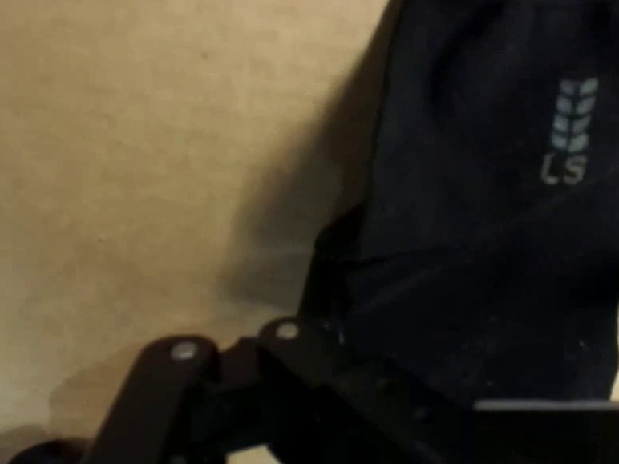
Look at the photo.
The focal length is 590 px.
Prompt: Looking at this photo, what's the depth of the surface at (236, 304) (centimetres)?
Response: 16.4

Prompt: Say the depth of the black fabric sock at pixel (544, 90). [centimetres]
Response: 13.2

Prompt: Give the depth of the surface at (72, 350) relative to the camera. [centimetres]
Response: 17.1

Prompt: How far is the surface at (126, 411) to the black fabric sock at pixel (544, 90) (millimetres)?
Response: 109

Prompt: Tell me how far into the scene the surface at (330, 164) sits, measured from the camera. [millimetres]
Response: 148

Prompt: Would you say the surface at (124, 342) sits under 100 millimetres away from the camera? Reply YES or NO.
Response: NO

